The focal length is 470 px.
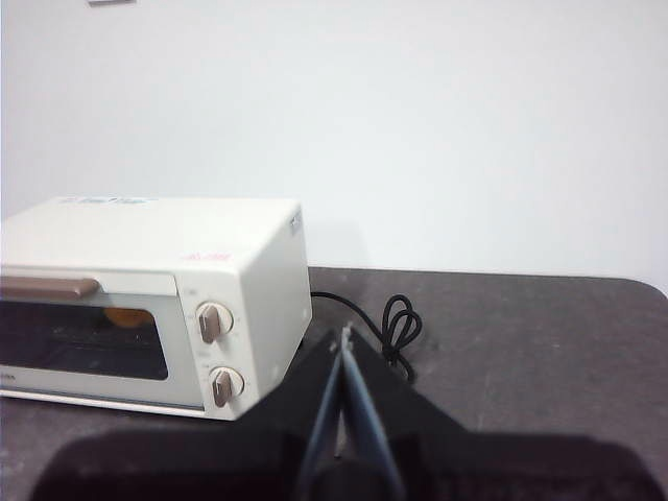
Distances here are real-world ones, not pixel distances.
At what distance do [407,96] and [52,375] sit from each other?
60.1cm

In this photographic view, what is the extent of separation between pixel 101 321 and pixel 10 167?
25.25 inches

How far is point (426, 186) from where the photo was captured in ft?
2.56

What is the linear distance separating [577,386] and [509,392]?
8.1cm

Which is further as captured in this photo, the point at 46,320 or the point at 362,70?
the point at 362,70

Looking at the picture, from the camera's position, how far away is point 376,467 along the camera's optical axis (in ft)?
0.28

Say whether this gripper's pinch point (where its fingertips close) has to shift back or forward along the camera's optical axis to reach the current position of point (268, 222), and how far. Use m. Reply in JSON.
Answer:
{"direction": "forward", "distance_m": 0.388}

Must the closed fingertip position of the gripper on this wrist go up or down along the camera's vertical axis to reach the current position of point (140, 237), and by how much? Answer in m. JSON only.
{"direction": "up", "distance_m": 0.038}

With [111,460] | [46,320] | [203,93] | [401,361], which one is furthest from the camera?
[203,93]

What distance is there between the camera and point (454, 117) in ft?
2.40

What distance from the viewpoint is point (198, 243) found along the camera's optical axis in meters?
0.47

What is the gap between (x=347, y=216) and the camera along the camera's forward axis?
832 millimetres

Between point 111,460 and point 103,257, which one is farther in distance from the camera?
point 103,257

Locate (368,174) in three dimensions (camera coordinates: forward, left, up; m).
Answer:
(0.792, -0.045, 0.125)

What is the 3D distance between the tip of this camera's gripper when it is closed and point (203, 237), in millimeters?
385

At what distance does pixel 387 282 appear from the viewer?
812mm

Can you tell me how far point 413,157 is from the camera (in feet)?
2.51

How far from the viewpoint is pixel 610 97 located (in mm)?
680

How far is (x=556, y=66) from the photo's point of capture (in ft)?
2.22

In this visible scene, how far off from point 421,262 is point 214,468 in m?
0.80

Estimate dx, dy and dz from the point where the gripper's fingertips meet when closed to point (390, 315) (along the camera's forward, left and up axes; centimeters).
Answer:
(51.3, -6.7, -6.6)

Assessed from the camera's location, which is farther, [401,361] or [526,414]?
[401,361]

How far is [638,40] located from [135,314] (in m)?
0.73

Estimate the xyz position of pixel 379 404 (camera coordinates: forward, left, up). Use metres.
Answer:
(0.088, -0.007, -0.029)

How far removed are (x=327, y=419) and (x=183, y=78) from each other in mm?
798

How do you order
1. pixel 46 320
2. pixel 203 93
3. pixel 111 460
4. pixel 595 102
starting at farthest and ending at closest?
pixel 203 93, pixel 595 102, pixel 46 320, pixel 111 460

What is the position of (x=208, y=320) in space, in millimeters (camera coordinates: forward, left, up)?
(426, 121, -65)
